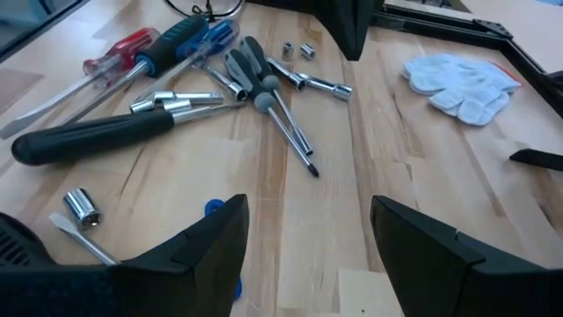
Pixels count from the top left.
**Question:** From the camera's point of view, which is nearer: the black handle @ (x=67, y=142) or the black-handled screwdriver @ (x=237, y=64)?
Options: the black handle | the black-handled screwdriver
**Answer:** the black handle

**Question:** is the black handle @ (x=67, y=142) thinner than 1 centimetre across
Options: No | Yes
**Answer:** No

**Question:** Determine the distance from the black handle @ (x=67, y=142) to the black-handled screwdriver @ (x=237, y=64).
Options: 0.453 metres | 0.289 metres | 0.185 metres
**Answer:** 0.185 metres

